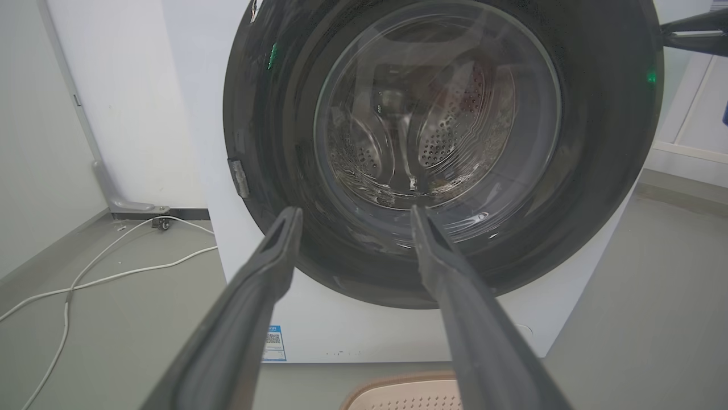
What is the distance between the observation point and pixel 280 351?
1.761ft

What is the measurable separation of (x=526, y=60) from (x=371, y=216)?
0.281 metres

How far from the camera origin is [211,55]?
299 mm

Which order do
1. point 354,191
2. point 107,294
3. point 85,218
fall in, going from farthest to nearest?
point 85,218 → point 107,294 → point 354,191

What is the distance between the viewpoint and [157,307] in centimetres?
71.8

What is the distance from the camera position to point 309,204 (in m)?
0.372

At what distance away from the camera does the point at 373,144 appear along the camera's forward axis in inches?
15.58

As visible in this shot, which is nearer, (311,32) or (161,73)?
(311,32)

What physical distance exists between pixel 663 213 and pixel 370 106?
1527 mm

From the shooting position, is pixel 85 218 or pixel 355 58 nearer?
pixel 355 58

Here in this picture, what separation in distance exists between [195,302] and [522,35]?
88.3 cm

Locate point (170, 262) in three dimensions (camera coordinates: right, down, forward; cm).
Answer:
(-60.4, 20.6, 87.3)

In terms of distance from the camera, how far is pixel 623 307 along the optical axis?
717mm

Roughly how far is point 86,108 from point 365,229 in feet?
3.507

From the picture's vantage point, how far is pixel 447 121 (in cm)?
38.1

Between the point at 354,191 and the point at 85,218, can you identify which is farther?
the point at 85,218

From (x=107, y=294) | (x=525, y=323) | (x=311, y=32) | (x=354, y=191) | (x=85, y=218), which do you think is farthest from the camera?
(x=85, y=218)

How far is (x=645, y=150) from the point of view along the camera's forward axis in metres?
0.310

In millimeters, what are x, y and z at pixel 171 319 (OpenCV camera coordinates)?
(-475, 306, 687)

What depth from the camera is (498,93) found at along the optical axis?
35.7 cm

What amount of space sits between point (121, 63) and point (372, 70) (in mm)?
912

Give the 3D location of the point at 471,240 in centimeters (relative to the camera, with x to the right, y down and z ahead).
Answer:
(16.4, 6.3, 41.2)

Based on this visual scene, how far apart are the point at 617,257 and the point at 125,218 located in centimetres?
178.7
